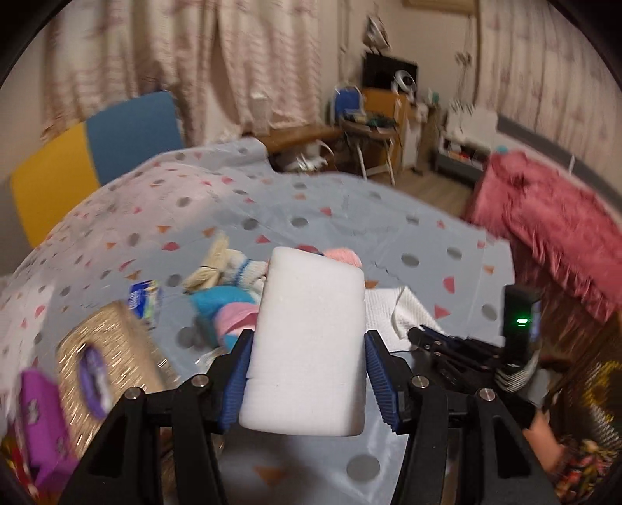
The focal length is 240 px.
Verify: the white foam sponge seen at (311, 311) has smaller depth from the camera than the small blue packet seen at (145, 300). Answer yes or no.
Yes
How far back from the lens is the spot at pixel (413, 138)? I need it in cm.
177.9 cm
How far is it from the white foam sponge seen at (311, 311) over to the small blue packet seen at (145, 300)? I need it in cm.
28.6 cm
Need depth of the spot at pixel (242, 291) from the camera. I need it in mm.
280 mm
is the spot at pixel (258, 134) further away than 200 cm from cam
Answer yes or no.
No
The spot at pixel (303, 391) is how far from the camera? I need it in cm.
9.7 cm
